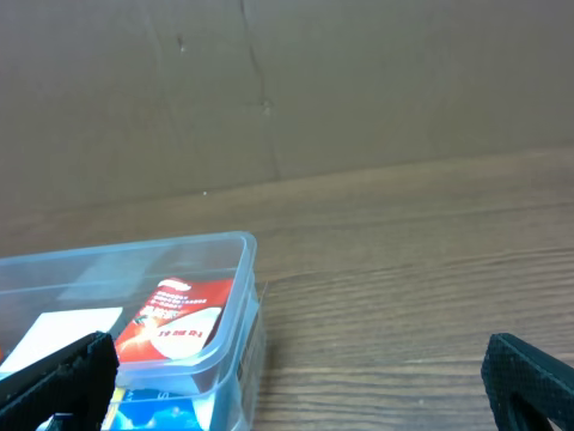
- how far sideways is the red packet at (171,328) from the tool tip
I need it in inches. Roughly is fine. Just the number. Positive means right.
= -3
- In this image, how far are the gripper's fingertips from the container at (97,277) in inches? Roughly is fine. Just the number.
= 12
- What advance is still needed to bring the fingertips level with the red packet at (171,328) in inches? Roughly is fine. Just the number.
= 6
